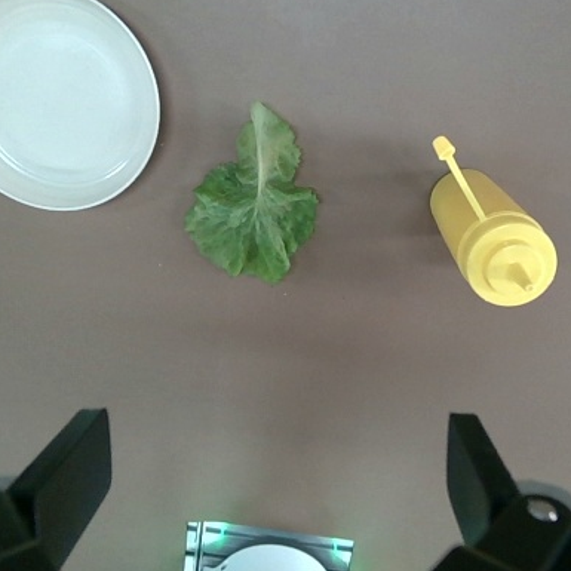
Q: Would packing the leaf away shrink the tally of items right of the gripper in the camera's view?
A: No
Q: Passing an item from the spot of the leaf to the spot of the bottle at pixel (497, 239), which image direction does it move: right or left?
A: Right
Q: Placing a thin print of this photo face down on a lightbox and looking down through the paper, which side would the bottle at pixel (497, 239) appear on: right or left?
A: Left
